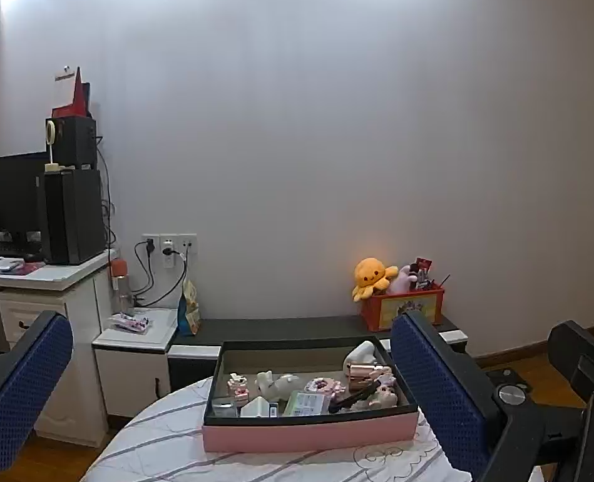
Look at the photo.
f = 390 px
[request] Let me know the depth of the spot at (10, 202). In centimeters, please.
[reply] About 134.5 centimeters
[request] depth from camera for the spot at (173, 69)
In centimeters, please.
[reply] About 147.5 centimeters
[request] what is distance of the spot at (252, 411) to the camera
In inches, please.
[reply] About 19.0 inches
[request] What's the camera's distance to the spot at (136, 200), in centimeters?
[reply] About 154.7 centimeters
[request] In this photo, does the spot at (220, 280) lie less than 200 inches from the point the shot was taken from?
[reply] Yep
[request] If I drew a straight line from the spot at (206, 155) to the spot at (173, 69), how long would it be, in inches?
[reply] About 16.2 inches
